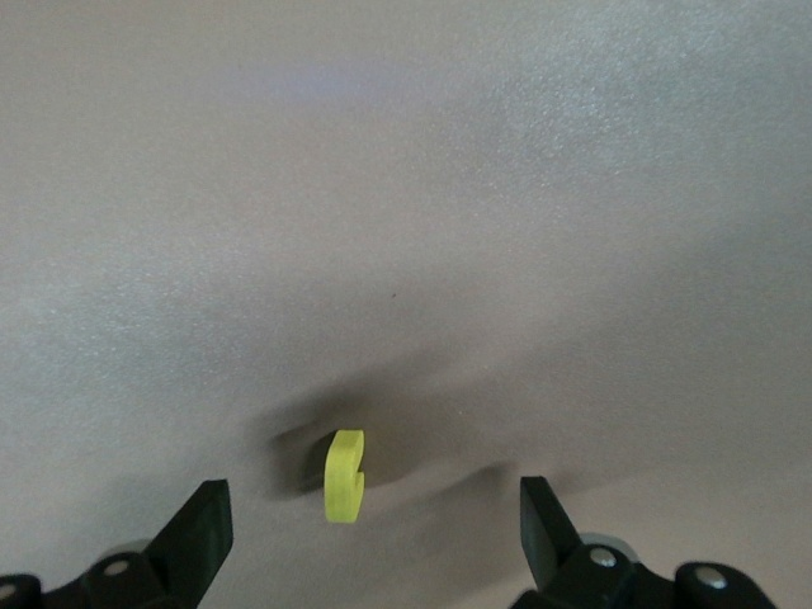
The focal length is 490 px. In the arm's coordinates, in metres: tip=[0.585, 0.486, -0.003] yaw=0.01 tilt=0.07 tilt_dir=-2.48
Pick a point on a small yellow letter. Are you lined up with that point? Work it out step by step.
Small yellow letter: pixel (343, 475)
Spot straight below the gripper: (376, 485)
Gap right in the image ≈ -0.006 m
Gap up in the image ≈ 0.016 m
Image right, in the arm's axes = (cos(yaw), sin(yaw)) = (cos(0.01), sin(0.01)) = (1.000, 0.010)
Image up, in the arm's axes = (-sin(yaw), cos(yaw)) = (-0.010, 1.000)
Move = gap right · image right + gap up · image up = -0.006 · (1.000, 0.010) + 0.016 · (-0.010, 1.000) = (-0.006, 0.016) m
Goal = tip + move = (0.585, 0.486) + (-0.006, 0.016) = (0.579, 0.502) m
Length of the move = √((-0.006)² + 0.016²) = 0.017 m
Lined up (within 0.02 m)? 0.017 < 0.02, so yes
